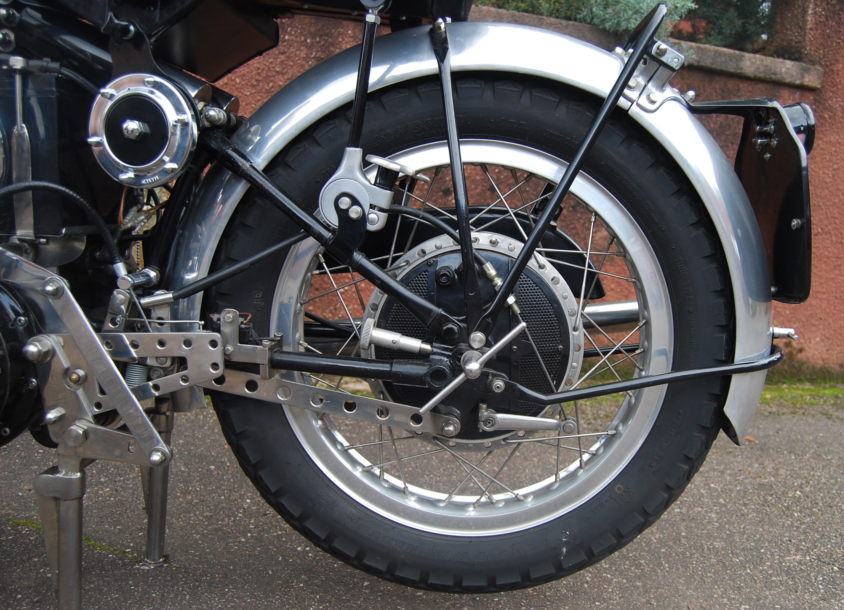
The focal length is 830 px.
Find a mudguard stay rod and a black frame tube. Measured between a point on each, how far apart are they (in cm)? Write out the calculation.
Mudguard stay rod: at (458, 176), depth ≈ 100.9 cm
Black frame tube: at (327, 236), depth ≈ 104.9 cm
Gap in the image plane ≈ 17.8 cm
Depth gap = 104.9 - 100.9 = 4.0 cm
Total distance = √(gap in the image plane² + depth gap²) = √(17.8² + 4.0²) = 18.2 cm
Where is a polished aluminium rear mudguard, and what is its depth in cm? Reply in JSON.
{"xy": [515, 60], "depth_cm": 105.3}
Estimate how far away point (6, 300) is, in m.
1.045
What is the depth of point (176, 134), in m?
1.049
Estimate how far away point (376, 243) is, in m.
1.222
